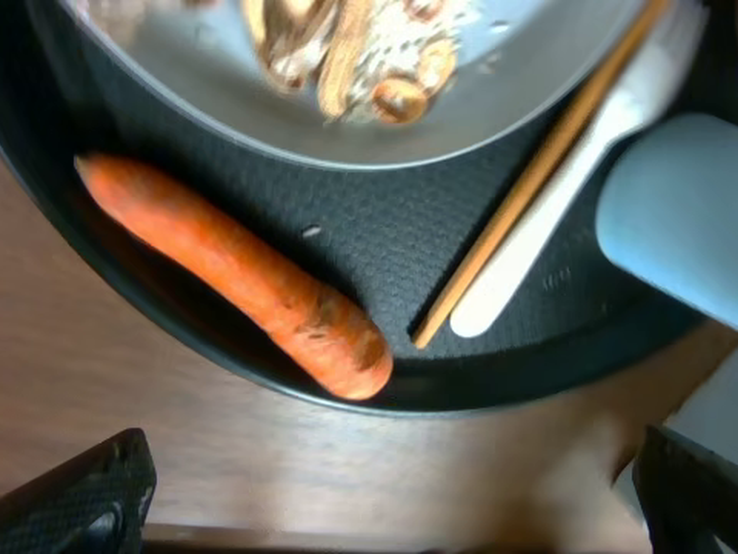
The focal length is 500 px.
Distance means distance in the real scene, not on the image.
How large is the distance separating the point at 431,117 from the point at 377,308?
0.085 meters

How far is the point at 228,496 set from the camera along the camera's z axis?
0.853ft

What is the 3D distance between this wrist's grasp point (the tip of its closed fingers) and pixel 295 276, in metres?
0.097

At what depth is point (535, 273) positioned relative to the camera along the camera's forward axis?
231 mm

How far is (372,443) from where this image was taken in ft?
0.880

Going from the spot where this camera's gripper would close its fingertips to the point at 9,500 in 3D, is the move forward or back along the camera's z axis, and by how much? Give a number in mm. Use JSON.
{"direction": "back", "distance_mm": 26}

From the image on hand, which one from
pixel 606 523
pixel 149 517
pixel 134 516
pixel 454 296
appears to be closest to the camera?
pixel 134 516

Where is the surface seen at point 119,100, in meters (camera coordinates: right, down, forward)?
(-0.075, -0.053, 0.154)

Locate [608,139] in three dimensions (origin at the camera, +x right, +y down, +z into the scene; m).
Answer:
(0.097, -0.056, 0.195)

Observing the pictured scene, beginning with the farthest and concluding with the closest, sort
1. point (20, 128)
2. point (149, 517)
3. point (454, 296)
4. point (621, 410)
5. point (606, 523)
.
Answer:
point (606, 523) > point (621, 410) > point (149, 517) > point (454, 296) > point (20, 128)

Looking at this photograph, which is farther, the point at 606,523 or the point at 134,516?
the point at 606,523

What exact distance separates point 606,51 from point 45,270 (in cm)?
21.6

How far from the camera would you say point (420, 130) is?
0.173 meters

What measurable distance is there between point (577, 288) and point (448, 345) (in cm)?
7.1

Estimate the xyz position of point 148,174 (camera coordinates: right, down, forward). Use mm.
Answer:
(-67, -31, 157)

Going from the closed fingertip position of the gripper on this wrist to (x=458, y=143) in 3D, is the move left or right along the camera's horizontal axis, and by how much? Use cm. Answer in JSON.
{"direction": "right", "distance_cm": 2.7}

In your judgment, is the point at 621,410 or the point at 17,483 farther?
the point at 621,410

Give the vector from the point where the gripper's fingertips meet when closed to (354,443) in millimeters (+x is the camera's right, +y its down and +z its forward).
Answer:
(-12, 54, 170)

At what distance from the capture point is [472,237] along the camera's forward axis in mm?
213

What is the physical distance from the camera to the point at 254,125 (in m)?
0.154

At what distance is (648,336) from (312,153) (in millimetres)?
210

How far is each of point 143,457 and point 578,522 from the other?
14.95 inches

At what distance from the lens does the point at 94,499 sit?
3.13 inches

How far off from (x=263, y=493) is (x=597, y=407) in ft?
0.675

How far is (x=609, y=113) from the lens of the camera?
0.189 m

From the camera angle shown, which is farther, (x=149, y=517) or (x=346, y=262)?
(x=149, y=517)

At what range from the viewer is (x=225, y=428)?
23.6 cm
